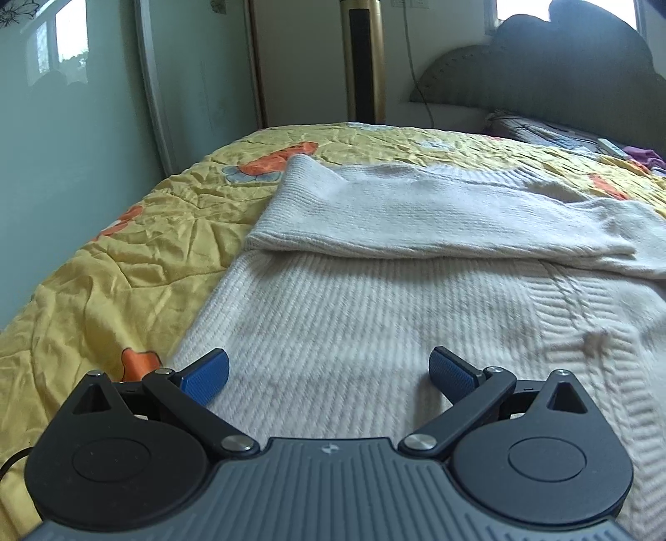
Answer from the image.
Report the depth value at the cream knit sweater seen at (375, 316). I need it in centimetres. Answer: 18.2
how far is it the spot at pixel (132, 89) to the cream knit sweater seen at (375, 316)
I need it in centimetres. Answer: 93.2
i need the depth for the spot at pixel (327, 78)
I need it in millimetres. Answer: 1298
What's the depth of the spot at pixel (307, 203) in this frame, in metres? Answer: 0.279
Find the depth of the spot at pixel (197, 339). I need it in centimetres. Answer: 16.4
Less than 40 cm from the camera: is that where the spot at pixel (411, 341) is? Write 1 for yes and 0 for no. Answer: 1
